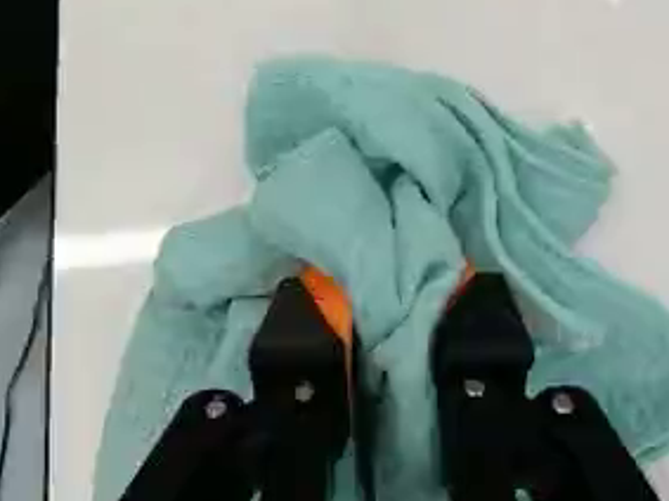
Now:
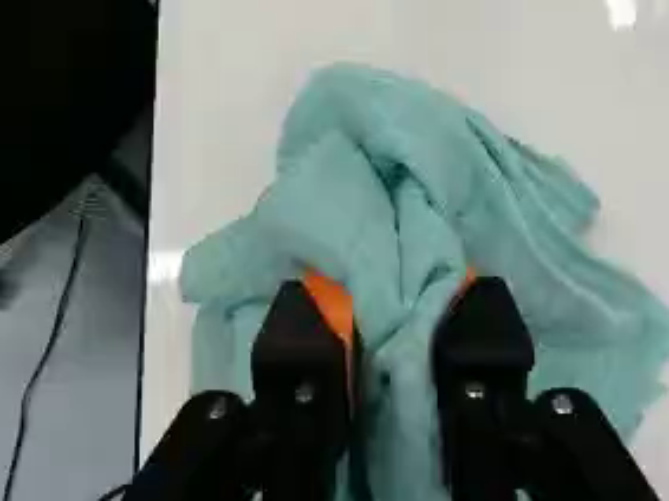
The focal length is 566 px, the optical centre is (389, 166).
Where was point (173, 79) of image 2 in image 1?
[75, 100]
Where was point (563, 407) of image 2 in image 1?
on the gripper
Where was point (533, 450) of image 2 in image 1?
on the gripper
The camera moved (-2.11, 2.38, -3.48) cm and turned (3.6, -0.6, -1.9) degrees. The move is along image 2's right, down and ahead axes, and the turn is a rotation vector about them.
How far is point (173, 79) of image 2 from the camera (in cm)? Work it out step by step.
Match in image 1: (75, 100)
Lens distortion: small
With the camera's turn undone = (75, 100) rotated by (-3.6, 0.6, 1.9) degrees = (86, 126)
Parallax in x = 86 - 173 = -87 px
Pixels from centre = 86 - 389 = -303 px
Depth = (focal length * move right - pixels from centre * move ahead) / parallax = (566 * (-2.11) - (-303) * (-3.48)) / (-87) = (-1194.26 - 1054.44) / (-87) = -2248.7 / (-87) = 25.8 cm
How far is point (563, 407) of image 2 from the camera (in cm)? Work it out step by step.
Match in image 1: it moves with the camera, so can't triangulate
Depth: about 12.2 cm
